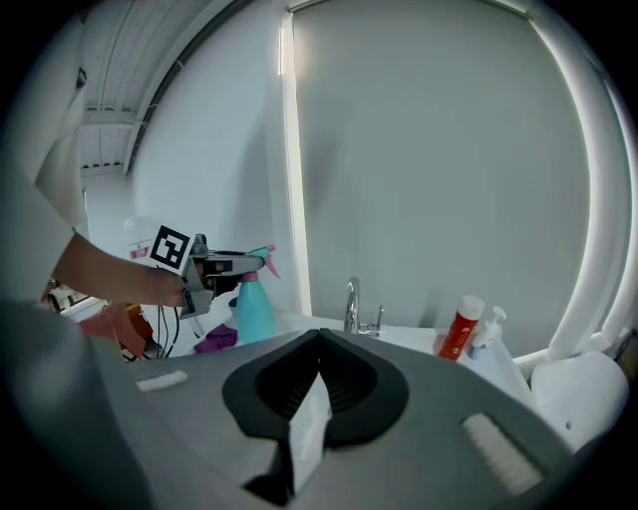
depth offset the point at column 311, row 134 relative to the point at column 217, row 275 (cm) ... 27.4
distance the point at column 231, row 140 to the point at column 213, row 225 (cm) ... 37.2
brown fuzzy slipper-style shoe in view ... false
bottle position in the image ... column 253, row 309
